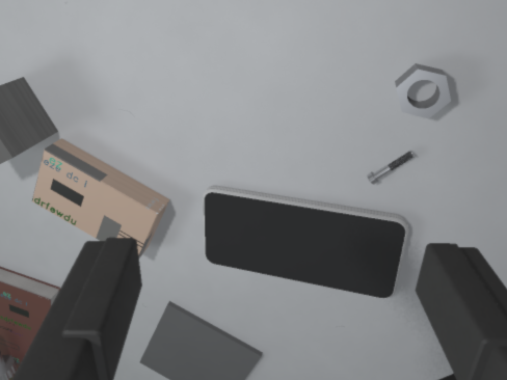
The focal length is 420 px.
How close are the fingertips to the nut, distance-wise (cm)? Tell me briefly.
=> My estimate: 16.2 centimetres.
The gripper tips — how far from the tile at x=196, y=350 (cm)? Tell me briefly.
=> I'd put it at 30.8 centimetres.
State whether the point at x=177, y=326 appears left or right of the gripper. Tell me briefly.
=> Going by the photo, left.
How far left/right must the TCP travel to sit in line with the point at x=128, y=191 (cm)? Tell me briefly.
=> About 9.8 centimetres to the left, I think.
Does the end effector need a leftward or rightward shift to align with the bolt at x=390, y=167? Tell me briefly.
=> Right, as far as I can tell.
